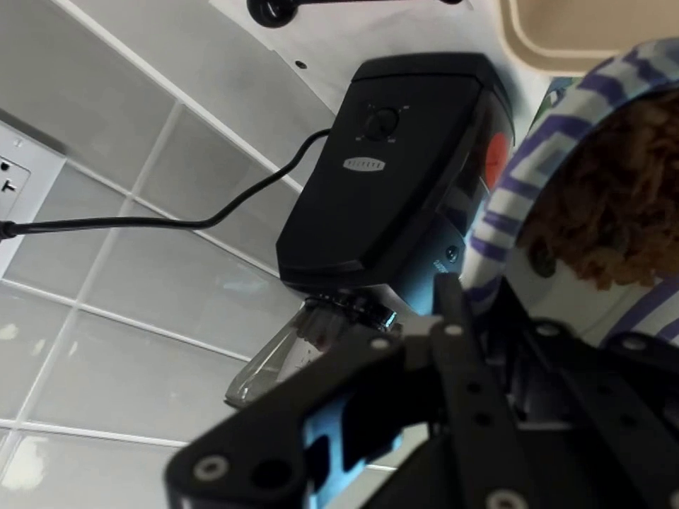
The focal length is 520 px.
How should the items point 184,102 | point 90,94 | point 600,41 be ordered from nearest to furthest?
point 600,41 → point 90,94 → point 184,102

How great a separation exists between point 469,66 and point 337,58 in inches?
5.59

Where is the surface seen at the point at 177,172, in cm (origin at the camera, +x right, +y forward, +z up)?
(-14.9, 49.2, 7.6)

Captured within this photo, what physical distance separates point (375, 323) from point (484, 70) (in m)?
0.23

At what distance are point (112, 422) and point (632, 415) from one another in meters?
0.48

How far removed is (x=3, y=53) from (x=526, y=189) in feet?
1.28

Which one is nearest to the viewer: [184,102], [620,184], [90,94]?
[620,184]

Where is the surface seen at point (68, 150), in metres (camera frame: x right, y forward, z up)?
(-0.208, 0.416, 0.080)

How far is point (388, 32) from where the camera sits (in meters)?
0.44

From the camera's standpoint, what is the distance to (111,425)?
0.48m

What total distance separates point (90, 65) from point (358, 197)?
0.760ft

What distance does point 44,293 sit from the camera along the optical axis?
16.57 inches

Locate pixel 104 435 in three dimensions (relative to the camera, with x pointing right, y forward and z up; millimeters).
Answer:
(-207, 474, -160)

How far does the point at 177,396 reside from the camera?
0.53m

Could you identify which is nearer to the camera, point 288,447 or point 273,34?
point 288,447

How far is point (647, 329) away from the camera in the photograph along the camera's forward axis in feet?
0.61

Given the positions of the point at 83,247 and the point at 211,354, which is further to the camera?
the point at 211,354

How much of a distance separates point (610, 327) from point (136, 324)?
0.41 m

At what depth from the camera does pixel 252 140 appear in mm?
539

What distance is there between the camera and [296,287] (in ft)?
1.40

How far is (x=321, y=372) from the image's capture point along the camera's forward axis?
10.9cm

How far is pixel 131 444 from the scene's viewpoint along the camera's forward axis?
0.50 metres

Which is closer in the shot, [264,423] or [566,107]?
[264,423]
